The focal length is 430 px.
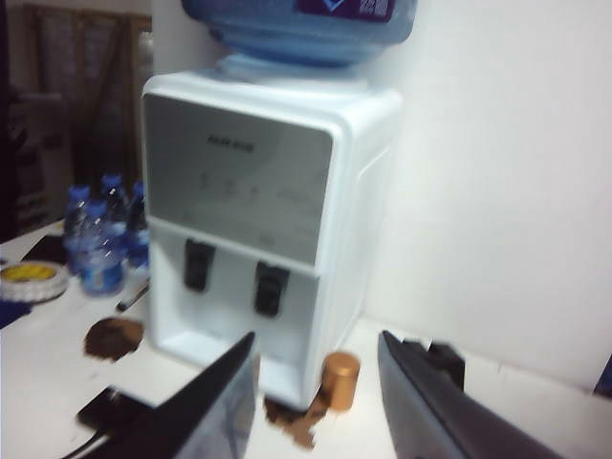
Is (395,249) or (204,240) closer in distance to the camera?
(204,240)

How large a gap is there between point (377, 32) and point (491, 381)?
0.53 meters

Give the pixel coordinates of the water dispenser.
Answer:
(259, 220)

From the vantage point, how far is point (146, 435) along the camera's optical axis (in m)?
0.07

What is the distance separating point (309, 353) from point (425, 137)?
344mm

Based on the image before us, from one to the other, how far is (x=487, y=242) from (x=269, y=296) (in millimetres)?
345

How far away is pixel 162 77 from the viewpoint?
0.47 m

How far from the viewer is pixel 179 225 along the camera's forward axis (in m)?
0.51

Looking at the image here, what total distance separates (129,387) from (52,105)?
1800 mm

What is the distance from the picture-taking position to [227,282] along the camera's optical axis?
1.921 feet

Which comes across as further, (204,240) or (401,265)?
(401,265)

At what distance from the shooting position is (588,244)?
604 millimetres

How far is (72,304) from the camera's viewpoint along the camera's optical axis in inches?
28.10

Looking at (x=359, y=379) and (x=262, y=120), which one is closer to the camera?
(x=262, y=120)

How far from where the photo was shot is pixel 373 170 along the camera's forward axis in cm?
54.5

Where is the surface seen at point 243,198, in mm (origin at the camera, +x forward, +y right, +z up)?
(468, -73, 33)

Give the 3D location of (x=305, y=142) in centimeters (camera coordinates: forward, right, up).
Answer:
(41.7, -0.6, 8.3)

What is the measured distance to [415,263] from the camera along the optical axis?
2.322 feet
